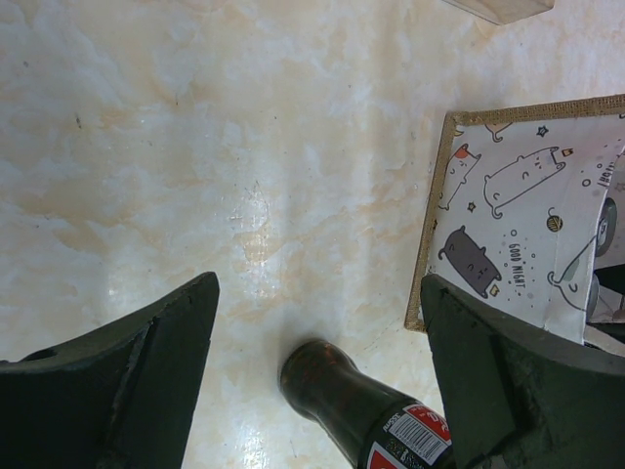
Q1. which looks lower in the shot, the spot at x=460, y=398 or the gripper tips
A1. the spot at x=460, y=398

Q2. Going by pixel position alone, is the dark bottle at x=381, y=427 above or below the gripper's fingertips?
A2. below

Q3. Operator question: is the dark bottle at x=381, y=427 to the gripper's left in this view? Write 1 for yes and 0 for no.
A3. 0

